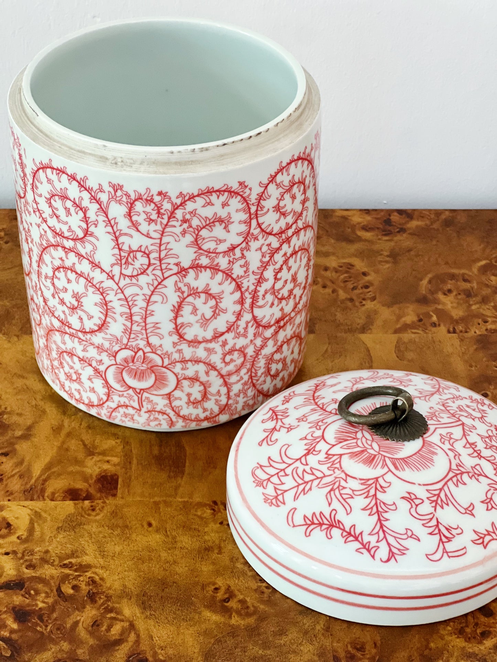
Q: Depth reading at the ceramic jar seen at [168, 217]?
A. 25 centimeters
B. 54 centimeters
A: B
Q: is the unglazed jar rim seen at [158, 150] closer than 80 centimeters to the camera
A. Yes
B. No
A: A
Q: Tell me how far into the scene the surface at [325, 308] sits, measured from the camera.
A. 19 centimeters
B. 38 centimeters
C. 73 centimeters
A: C
Q: Is the distance from the camera to the surface at [102, 44] smaller than the distance from the camera to the surface at [482, 490]?
A. Yes
B. No
A: B
Q: How far back from the lens is the metal ring pull seen at [387, 414]?
A. 55 centimeters
B. 104 centimeters
A: A
Q: What is the distance between the camera and the surface at [230, 269]?
A. 57 centimeters
B. 30 centimeters
A: A
Q: Judging from the image, how far is the unglazed jar rim seen at [158, 150] from the ceramic jar seen at [168, 217]?
A. 6 centimeters
B. 11 centimeters
C. 2 centimeters
D. 3 centimeters
A: D
